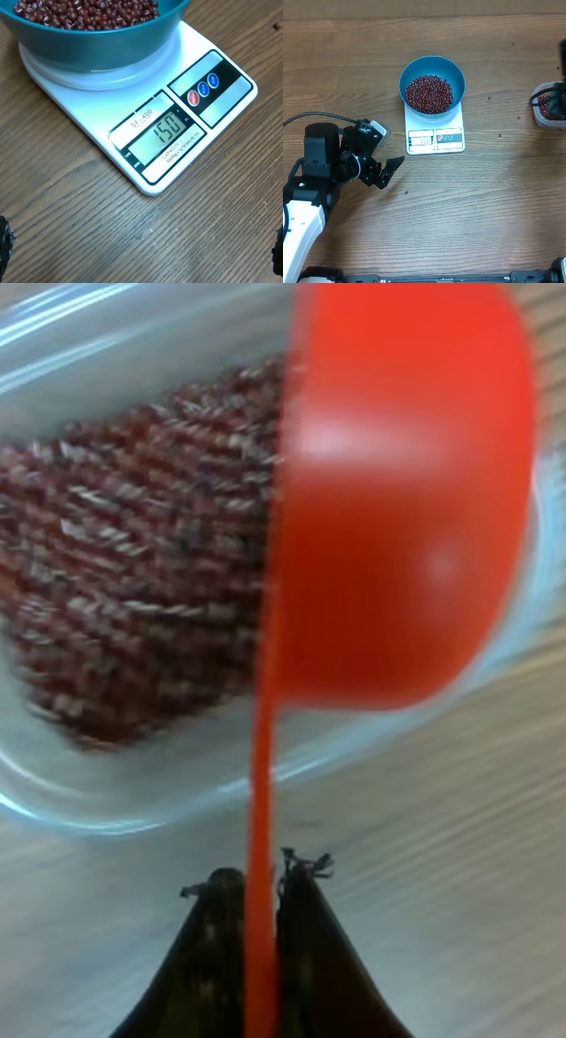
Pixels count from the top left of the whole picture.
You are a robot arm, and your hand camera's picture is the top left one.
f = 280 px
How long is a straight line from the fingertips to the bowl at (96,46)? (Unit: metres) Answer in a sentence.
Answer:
From the fingertips, the distance to the bowl at (96,46) comes to 0.126 metres.
